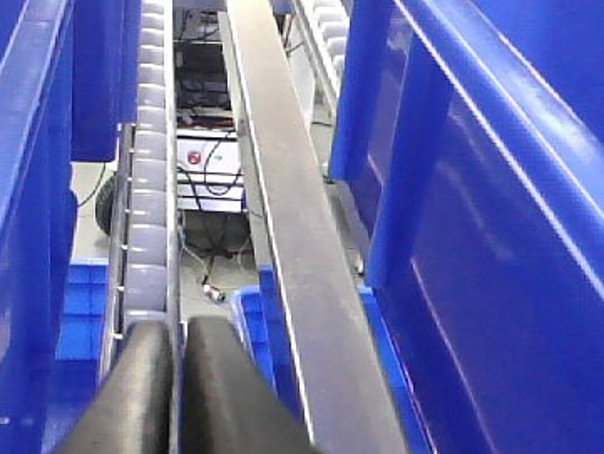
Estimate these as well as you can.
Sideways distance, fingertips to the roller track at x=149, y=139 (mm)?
16 to the left

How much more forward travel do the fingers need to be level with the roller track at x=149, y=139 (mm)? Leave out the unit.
430

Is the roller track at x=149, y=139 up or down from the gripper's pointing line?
down

